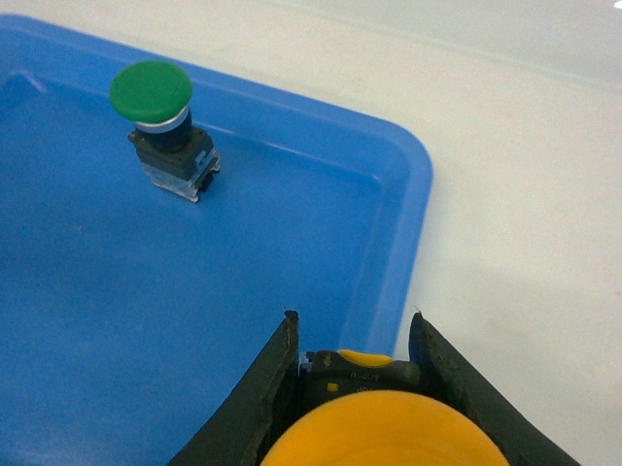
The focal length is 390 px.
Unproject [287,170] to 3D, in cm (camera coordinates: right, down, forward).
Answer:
(-2.1, -4.8, 26.1)

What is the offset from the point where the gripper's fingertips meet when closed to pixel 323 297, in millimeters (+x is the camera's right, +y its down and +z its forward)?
(-7, 9, 121)

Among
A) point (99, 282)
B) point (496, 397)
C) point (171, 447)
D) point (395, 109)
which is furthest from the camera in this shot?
point (395, 109)

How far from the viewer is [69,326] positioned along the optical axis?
20.6cm

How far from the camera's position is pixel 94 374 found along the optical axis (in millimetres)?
196

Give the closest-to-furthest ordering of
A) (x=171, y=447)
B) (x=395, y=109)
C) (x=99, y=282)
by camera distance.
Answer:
1. (x=171, y=447)
2. (x=99, y=282)
3. (x=395, y=109)

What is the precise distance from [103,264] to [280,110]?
143 millimetres

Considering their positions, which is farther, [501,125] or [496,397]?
[501,125]

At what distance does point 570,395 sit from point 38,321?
0.289 m

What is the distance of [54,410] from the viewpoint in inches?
7.39

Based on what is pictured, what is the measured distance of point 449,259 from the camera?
0.242 meters

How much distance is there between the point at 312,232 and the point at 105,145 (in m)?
0.154

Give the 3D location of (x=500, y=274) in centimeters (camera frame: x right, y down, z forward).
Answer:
(11.2, 2.0, 24.0)

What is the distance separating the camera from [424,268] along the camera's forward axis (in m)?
0.238

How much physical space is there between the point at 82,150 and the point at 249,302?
0.517ft

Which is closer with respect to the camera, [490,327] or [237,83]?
[490,327]

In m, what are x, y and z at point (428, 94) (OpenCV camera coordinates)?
(0.087, -0.119, 0.311)

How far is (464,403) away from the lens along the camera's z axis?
0.234 ft

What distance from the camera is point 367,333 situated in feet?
0.615

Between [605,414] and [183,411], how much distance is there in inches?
8.69

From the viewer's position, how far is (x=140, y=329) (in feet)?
0.681

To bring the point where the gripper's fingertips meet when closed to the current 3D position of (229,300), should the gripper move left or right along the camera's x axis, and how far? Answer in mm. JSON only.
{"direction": "left", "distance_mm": 59}

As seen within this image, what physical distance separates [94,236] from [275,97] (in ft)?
0.462

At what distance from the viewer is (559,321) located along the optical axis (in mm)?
229

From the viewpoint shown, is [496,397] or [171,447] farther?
[171,447]

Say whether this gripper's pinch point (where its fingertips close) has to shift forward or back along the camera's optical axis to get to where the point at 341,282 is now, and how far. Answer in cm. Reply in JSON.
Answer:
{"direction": "forward", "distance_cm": 12.7}

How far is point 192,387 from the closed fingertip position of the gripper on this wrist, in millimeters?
130
